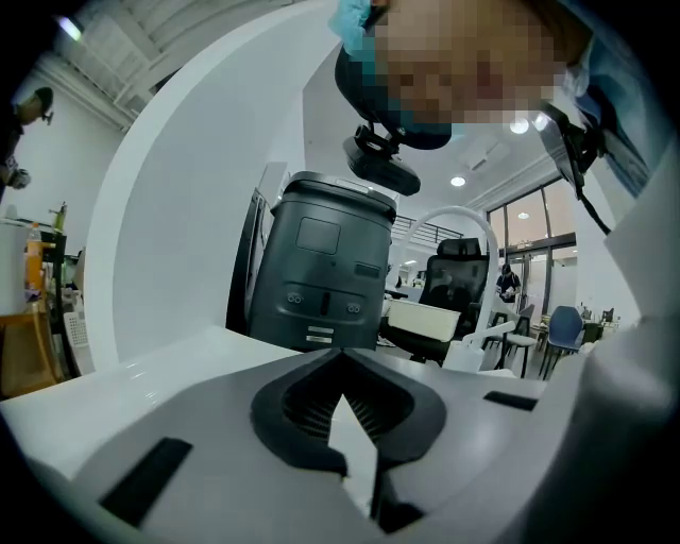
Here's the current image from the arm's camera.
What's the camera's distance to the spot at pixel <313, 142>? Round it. 459 cm
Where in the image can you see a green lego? I can't see the green lego here.
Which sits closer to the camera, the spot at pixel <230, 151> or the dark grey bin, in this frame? The spot at pixel <230, 151>
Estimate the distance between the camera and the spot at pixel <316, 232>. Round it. 58 cm
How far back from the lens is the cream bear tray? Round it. I don't see any cream bear tray in this image.
